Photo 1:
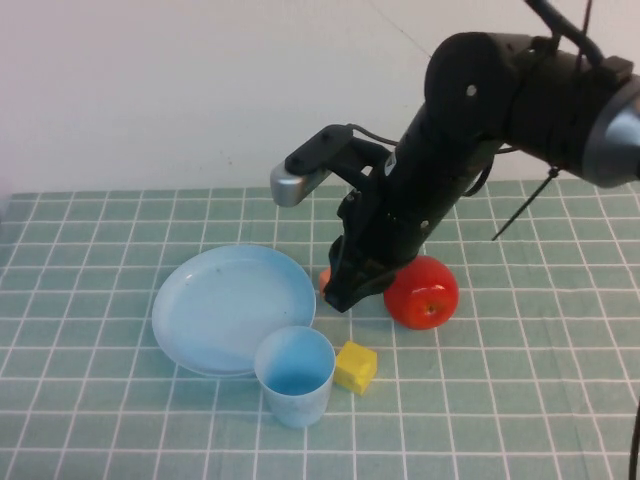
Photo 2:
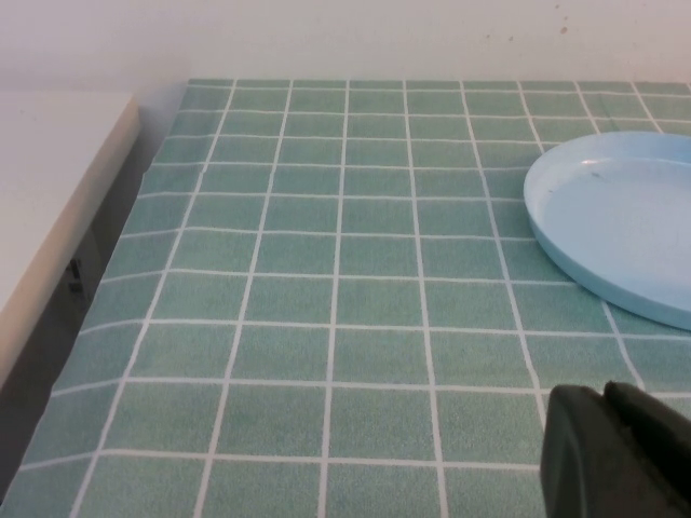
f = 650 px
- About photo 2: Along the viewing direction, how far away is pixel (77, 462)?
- 29.5 centimeters.
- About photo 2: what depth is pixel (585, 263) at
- 40.7 centimeters.
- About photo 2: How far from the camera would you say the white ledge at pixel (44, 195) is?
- 43.9 centimeters.
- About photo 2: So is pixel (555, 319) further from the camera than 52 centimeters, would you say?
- Nope.
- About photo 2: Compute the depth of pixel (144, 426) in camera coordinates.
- 31.1 centimeters.
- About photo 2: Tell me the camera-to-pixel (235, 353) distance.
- 34.9 centimeters.
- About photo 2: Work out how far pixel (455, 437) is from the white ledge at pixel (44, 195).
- 31.0 centimeters.
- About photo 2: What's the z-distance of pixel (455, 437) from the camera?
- 31.8 centimeters.
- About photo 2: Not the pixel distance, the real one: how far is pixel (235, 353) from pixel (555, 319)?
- 18.4 centimeters.
